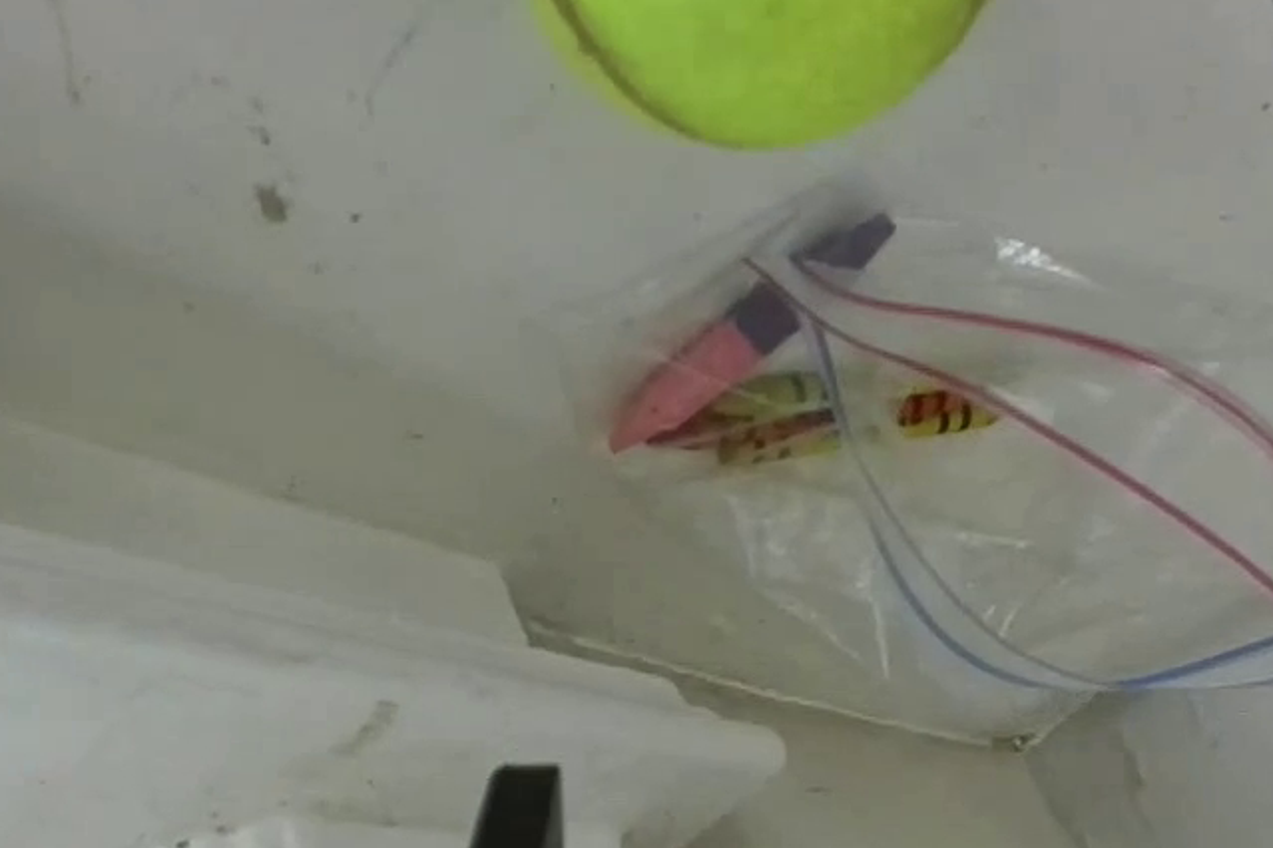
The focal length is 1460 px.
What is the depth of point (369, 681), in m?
0.221
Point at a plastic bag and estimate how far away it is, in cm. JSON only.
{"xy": [991, 387], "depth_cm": 25.0}
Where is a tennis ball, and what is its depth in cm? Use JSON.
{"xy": [752, 8], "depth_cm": 16.4}
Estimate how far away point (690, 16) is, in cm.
16.6
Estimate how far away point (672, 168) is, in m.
0.256
